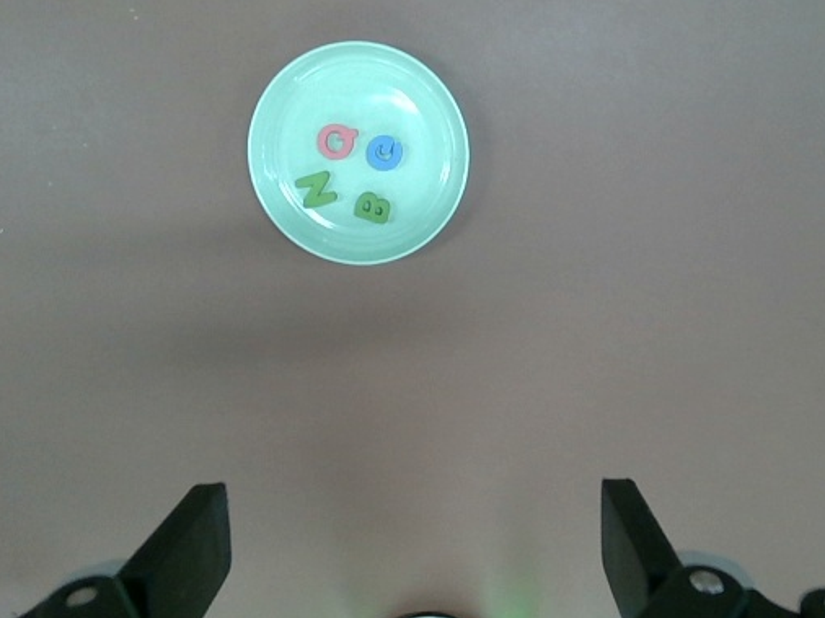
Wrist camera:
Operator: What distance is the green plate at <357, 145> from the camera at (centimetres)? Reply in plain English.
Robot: Relative to the camera, the green plate at <357, 145> sits at a depth of 58.5 centimetres.
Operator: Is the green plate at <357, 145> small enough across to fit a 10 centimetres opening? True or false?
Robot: false
